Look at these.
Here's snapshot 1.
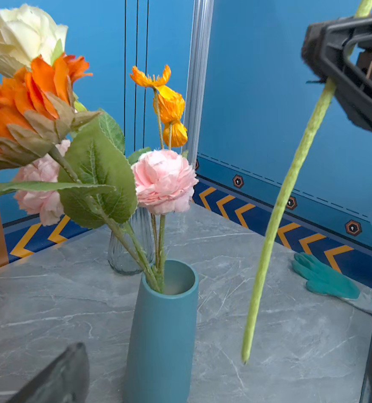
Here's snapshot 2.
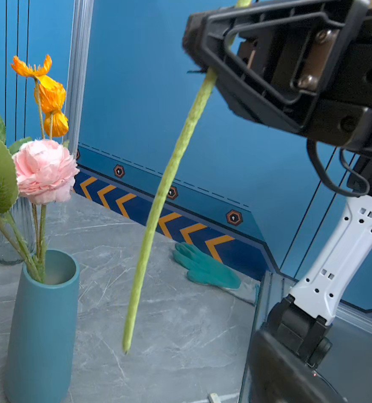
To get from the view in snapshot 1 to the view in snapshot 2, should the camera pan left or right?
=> right
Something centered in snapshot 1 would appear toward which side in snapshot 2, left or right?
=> left
